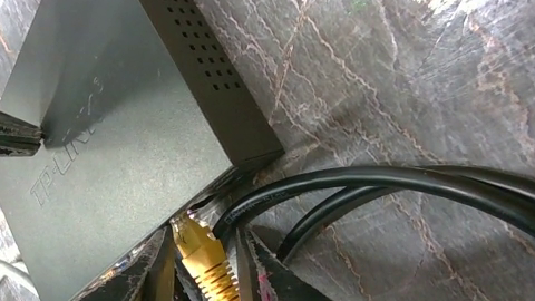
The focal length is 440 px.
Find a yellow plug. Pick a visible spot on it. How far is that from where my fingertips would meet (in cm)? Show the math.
Where the fingertips would meet: pixel (206, 240), depth ≈ 14.9 cm
Yellow plug: pixel (203, 253), depth ≈ 14.5 cm
Ahead = object depth − fingertip depth = 14.5 − 14.9 = -0.4 cm
Right of the fingertips ≈ -0.1 cm
Down from the fingertips ≈ 0.4 cm
Distance = √(ahead² + right² + down²) = √((-0.4)² + (-0.1)² + 0.4²) = 0.6 cm
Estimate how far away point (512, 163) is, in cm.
9.6
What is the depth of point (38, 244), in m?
0.213
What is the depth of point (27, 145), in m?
0.177
